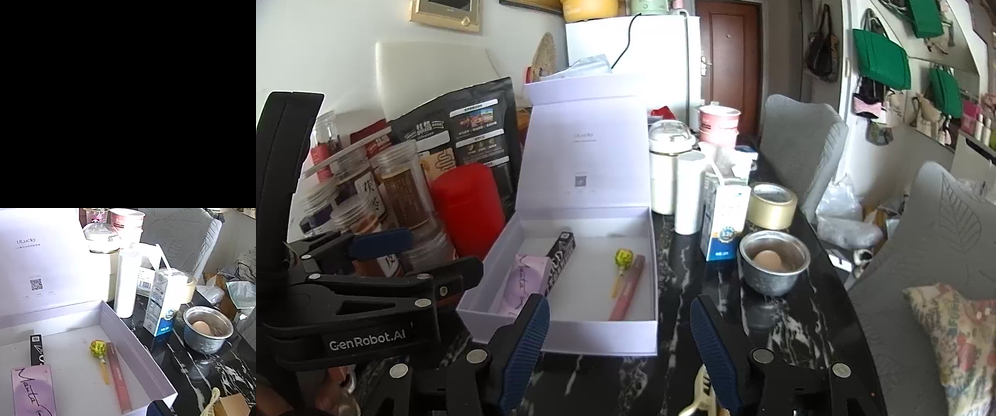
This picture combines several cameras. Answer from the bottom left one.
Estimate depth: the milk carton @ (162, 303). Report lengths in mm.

Roughly 413 millimeters

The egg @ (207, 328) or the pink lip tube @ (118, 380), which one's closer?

The pink lip tube

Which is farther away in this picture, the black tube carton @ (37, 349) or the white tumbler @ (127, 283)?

The white tumbler

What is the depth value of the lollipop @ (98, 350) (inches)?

Roughly 14.4 inches

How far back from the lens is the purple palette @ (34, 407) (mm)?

Roughly 248 millimeters

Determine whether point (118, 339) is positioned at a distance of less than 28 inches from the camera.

Yes

